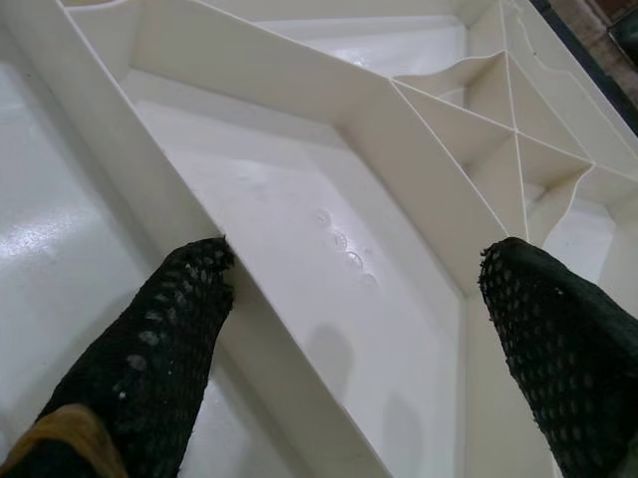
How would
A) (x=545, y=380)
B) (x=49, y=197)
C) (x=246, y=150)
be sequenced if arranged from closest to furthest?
(x=545, y=380), (x=49, y=197), (x=246, y=150)

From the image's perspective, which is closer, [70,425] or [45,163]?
[70,425]

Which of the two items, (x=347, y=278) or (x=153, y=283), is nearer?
(x=153, y=283)

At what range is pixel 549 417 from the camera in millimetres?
74

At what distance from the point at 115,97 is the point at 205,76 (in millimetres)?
48

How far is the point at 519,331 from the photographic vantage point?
81 mm

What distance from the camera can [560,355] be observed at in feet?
0.219

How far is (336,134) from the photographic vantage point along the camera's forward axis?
19.2 centimetres

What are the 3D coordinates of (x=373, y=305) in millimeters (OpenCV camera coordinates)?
(21, 27, 156)

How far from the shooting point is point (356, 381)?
0.444ft

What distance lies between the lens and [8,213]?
9.6 centimetres

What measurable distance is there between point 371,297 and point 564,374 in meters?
0.094

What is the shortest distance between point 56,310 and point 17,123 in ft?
0.162

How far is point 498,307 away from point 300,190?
0.299ft

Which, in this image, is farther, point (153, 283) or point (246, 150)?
point (246, 150)

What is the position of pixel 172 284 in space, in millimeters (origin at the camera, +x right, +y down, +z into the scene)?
(-28, 10, 78)

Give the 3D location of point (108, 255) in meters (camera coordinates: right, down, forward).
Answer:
(-0.059, 0.006, 0.112)

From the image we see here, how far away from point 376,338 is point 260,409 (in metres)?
0.055

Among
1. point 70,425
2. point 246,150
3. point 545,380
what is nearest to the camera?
point 70,425

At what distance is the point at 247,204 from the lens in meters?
0.140

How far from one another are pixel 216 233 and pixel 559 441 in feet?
0.274

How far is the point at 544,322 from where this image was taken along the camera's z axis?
73 millimetres

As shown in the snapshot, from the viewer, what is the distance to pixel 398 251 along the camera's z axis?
0.181m
